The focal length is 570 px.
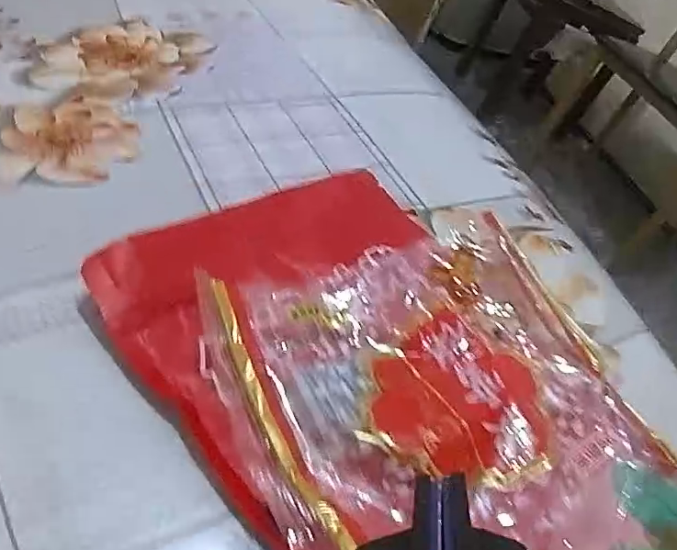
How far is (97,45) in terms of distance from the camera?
11.66 inches

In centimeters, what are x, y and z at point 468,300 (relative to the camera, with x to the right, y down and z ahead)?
(5.4, 1.0, 23.0)

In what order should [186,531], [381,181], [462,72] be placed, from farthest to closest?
[462,72] → [381,181] → [186,531]

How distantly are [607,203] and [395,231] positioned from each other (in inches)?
55.49

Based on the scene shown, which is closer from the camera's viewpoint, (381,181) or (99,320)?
(99,320)

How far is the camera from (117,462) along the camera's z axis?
14.6 cm

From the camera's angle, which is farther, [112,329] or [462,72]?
[462,72]

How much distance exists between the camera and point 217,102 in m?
0.285

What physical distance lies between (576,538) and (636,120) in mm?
1666

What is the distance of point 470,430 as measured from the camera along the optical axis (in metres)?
0.182

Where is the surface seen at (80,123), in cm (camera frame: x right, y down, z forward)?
(-12.4, -7.5, 24.3)

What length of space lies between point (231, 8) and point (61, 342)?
300 mm

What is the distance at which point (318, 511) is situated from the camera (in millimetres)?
148

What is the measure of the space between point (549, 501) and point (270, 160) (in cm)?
19.0

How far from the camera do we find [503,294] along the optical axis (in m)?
0.241

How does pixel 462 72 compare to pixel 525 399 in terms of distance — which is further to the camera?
pixel 462 72

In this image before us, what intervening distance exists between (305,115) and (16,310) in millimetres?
185

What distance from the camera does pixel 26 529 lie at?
12.4cm

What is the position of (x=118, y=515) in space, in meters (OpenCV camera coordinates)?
(-0.062, 0.062, 0.135)

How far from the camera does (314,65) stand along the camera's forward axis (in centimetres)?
34.6

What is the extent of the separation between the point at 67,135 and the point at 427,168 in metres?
0.184

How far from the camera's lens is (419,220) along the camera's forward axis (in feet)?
0.863

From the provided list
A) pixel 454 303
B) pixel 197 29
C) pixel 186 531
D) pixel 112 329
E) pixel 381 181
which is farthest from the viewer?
pixel 197 29
